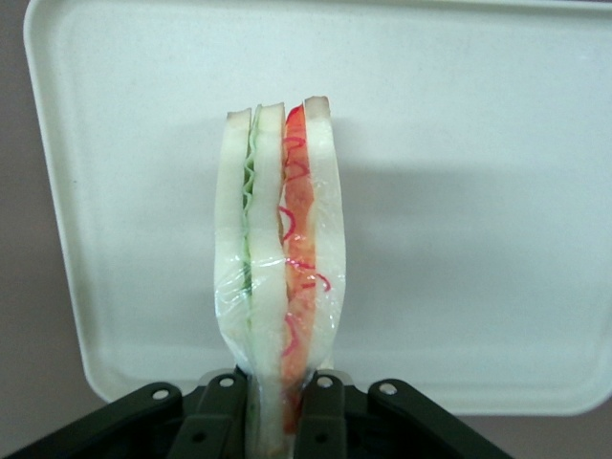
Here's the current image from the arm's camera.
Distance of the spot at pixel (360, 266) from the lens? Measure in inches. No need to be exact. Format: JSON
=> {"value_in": 9}
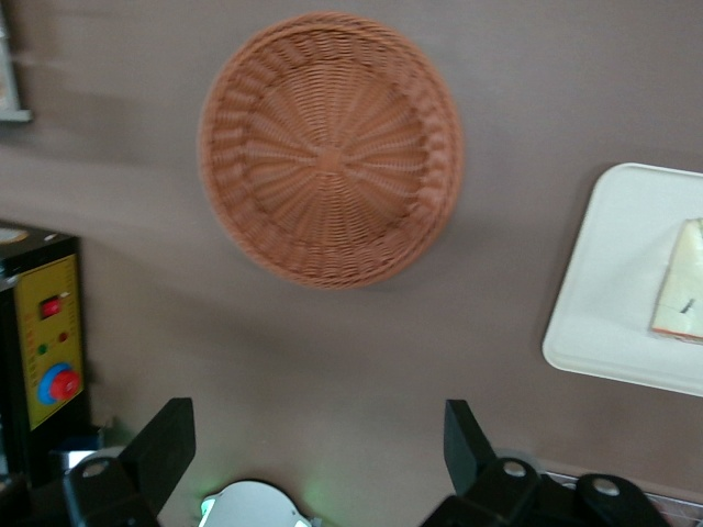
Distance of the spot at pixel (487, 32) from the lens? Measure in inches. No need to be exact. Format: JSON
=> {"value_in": 18}
